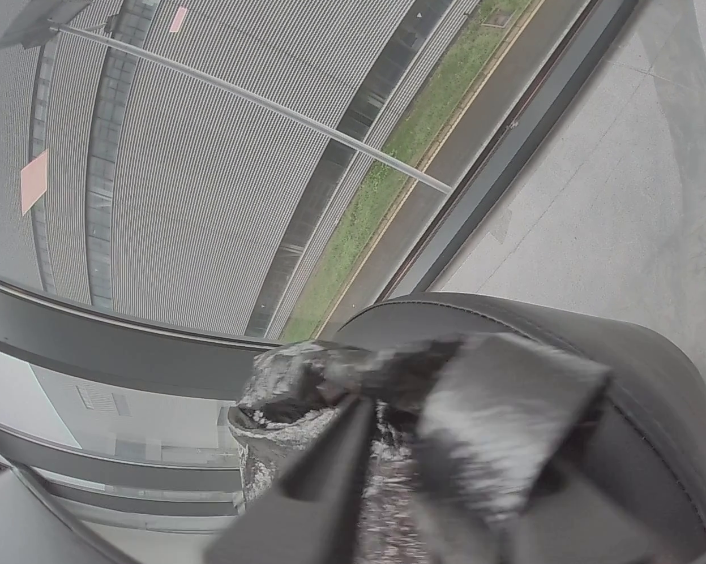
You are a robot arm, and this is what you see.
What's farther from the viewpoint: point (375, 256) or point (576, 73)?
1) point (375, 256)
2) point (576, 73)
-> 1
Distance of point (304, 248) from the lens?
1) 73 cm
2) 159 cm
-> 1
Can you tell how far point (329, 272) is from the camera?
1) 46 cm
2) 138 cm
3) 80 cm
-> 3
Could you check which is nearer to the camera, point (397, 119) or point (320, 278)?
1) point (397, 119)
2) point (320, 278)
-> 1
